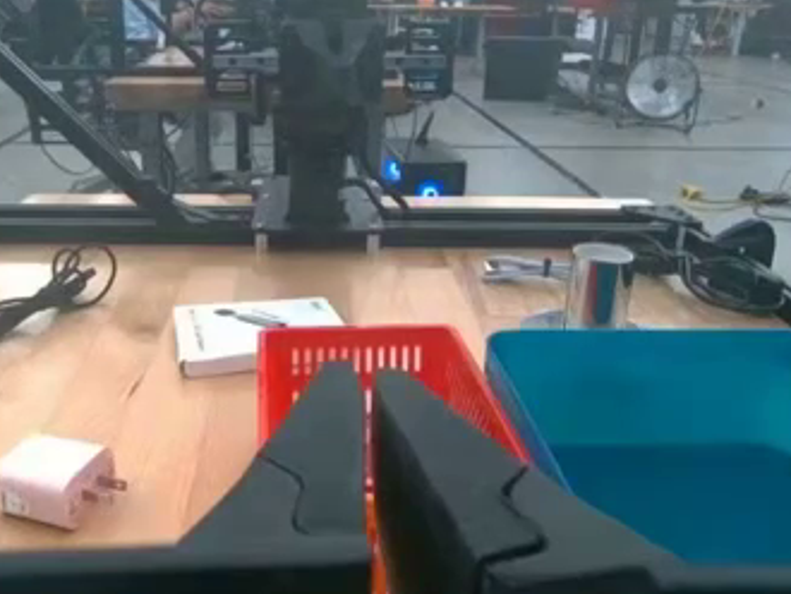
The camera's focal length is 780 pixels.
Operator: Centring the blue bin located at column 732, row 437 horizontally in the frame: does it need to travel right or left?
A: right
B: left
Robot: B
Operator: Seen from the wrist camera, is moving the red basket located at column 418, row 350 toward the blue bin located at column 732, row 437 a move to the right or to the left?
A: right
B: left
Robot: A
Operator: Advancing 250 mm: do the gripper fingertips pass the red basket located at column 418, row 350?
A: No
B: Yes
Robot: A
